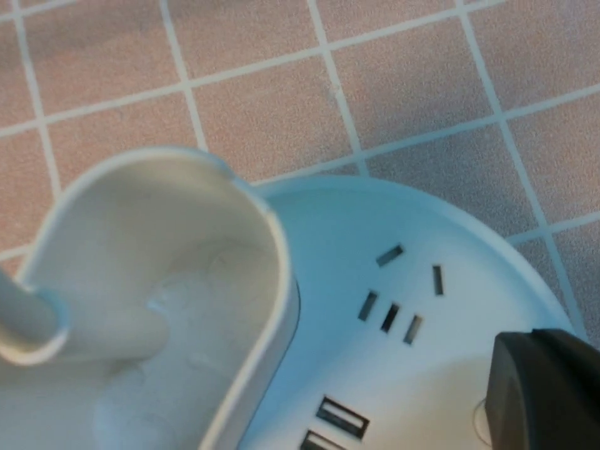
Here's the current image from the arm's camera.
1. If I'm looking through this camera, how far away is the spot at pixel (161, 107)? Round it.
Around 21 cm.
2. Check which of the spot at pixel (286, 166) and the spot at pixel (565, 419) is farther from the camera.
The spot at pixel (286, 166).
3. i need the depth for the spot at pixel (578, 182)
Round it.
Around 20 cm.
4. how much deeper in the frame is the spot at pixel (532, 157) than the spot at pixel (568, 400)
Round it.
Around 11 cm.
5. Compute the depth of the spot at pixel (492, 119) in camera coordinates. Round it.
Around 21 cm.
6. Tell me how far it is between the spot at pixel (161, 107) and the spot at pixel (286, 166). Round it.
Around 5 cm.
